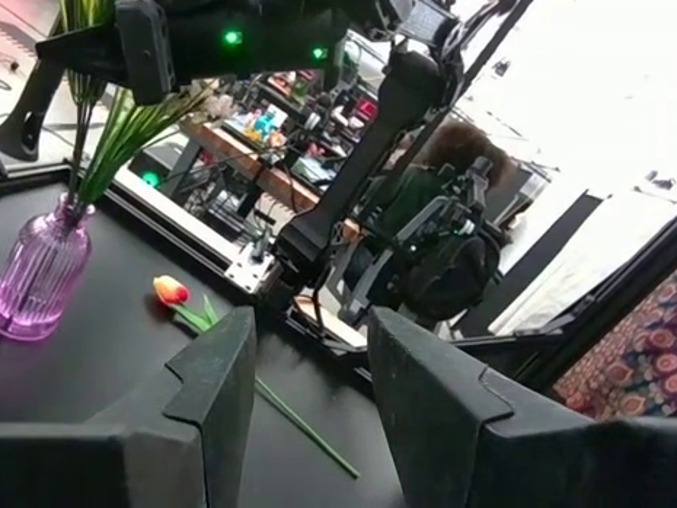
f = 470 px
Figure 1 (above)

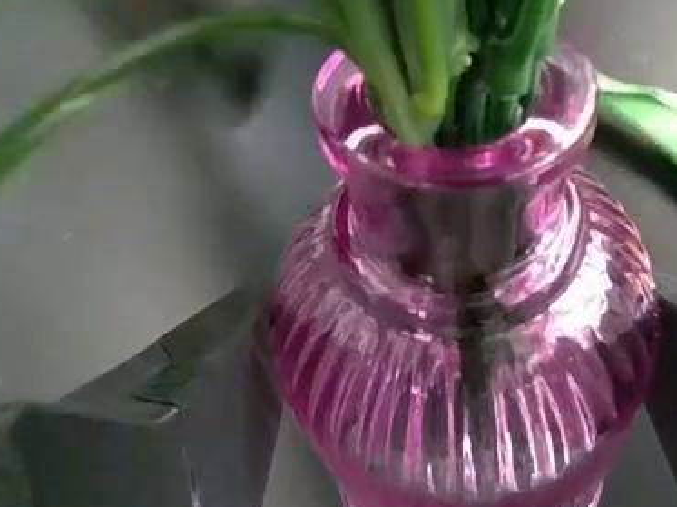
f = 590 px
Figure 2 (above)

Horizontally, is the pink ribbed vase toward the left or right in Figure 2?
right
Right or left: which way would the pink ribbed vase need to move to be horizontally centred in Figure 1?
right
